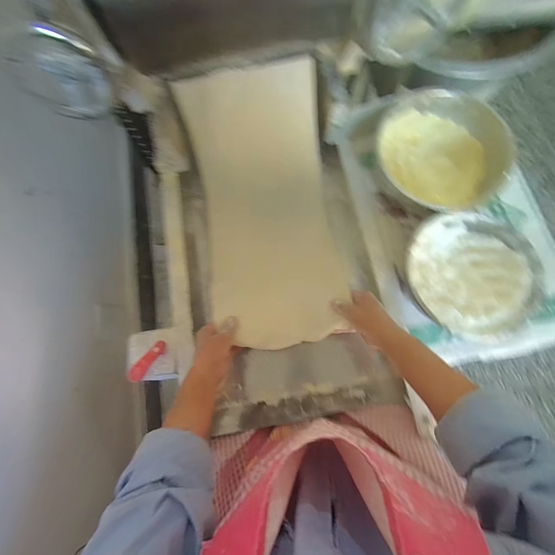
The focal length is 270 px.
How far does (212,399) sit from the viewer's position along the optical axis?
0.393 m

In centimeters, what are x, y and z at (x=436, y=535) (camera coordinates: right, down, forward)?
(11.4, 18.5, 19.3)

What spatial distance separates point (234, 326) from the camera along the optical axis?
480mm

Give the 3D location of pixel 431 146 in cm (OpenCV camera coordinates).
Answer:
(33.7, -28.7, 58.6)

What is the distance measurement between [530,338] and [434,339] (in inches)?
7.17

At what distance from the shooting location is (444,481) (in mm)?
388

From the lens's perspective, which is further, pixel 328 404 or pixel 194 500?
pixel 328 404

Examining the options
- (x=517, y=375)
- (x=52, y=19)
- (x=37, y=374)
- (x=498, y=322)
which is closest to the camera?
(x=52, y=19)

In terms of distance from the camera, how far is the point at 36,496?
465mm

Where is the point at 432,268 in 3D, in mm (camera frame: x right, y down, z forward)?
(282, -17, 489)

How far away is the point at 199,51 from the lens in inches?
15.71

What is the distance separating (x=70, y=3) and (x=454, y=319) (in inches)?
25.10

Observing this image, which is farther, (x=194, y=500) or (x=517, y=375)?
(x=517, y=375)

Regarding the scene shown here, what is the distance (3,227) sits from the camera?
0.414 meters

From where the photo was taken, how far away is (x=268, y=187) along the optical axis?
1.991ft

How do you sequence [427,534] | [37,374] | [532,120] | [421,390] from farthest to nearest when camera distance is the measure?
[532,120]
[37,374]
[421,390]
[427,534]

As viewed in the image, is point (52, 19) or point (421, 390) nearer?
point (52, 19)

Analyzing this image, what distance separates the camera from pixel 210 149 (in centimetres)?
57.1

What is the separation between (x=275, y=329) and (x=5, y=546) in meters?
0.519

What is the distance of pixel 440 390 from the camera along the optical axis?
0.351 meters

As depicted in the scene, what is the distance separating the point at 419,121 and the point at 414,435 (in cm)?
63.3

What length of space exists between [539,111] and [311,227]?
167.9 centimetres

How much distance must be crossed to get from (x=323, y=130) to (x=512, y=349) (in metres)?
0.575
